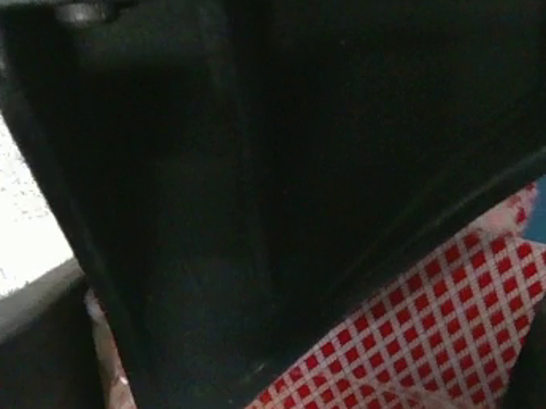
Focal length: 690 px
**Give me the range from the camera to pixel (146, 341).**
10.3cm

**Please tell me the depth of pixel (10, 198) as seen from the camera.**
33.7cm

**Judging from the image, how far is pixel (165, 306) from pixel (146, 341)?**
0.7cm

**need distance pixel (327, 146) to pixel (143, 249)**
2.9cm

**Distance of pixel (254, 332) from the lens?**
10.2cm

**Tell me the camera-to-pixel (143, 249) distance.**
9.5cm

